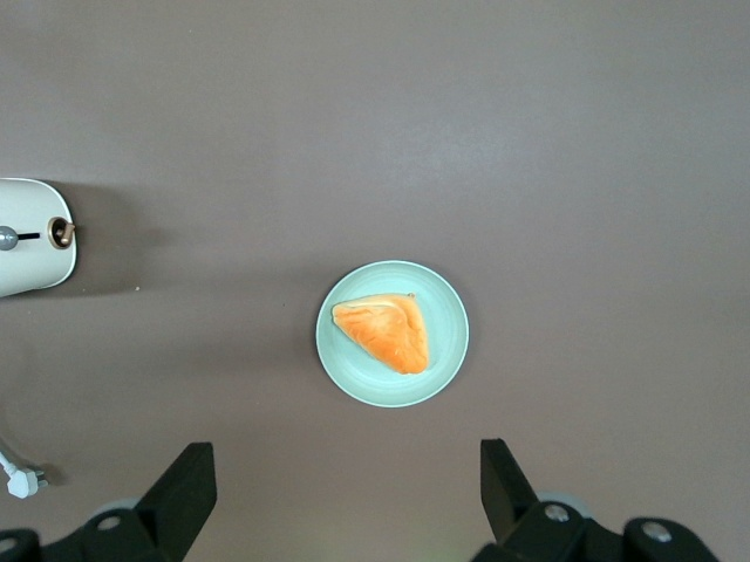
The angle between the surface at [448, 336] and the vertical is 82°.
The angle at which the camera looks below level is 81°.
